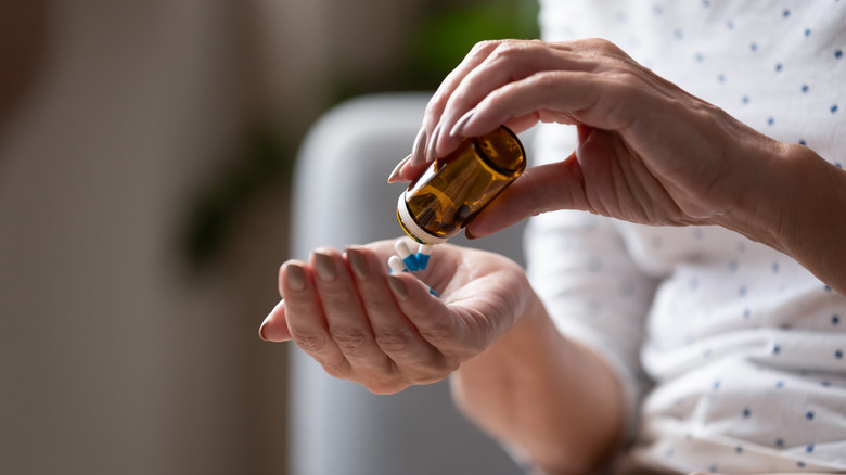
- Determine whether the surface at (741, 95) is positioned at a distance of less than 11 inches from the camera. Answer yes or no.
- No.
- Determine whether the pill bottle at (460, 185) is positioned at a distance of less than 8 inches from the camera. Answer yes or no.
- No.
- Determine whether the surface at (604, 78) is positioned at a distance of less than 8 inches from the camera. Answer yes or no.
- No.
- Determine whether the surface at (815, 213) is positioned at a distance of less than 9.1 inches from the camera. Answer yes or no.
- No.
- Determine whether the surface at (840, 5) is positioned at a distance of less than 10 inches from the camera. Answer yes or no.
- No.
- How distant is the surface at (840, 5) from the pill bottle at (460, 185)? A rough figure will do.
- Close to 0.21 metres.
